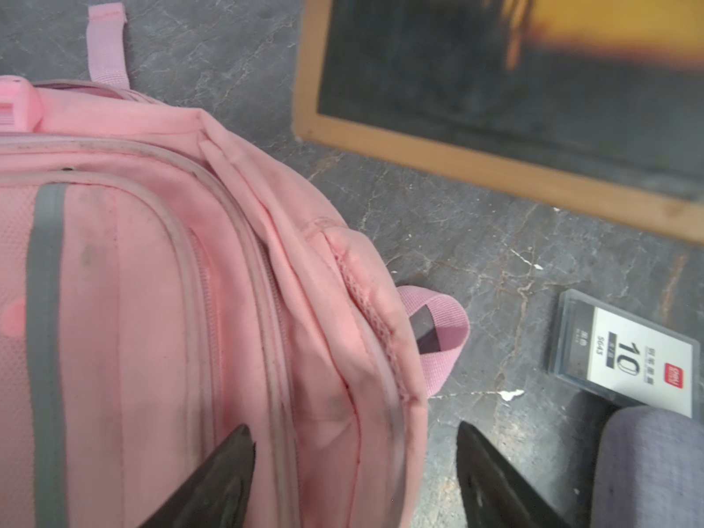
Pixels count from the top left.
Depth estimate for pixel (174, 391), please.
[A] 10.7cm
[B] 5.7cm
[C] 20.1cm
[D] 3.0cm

[A] 10.7cm

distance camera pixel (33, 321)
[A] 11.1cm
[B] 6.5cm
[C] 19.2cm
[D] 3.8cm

[A] 11.1cm

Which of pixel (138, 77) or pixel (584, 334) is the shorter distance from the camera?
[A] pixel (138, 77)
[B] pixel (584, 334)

[B] pixel (584, 334)

